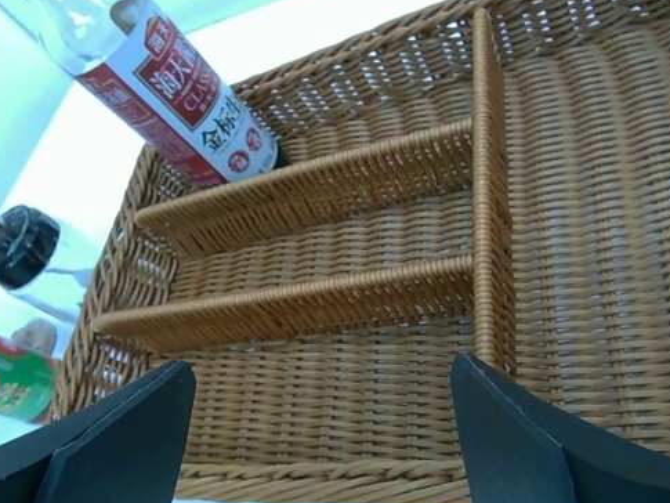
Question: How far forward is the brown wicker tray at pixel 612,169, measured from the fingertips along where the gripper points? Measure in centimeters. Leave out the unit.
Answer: 15.2

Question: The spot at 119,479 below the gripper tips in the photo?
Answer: yes

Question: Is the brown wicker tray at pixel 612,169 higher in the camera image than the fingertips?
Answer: yes

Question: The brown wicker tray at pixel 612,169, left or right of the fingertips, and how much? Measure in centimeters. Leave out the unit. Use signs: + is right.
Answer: 14.9

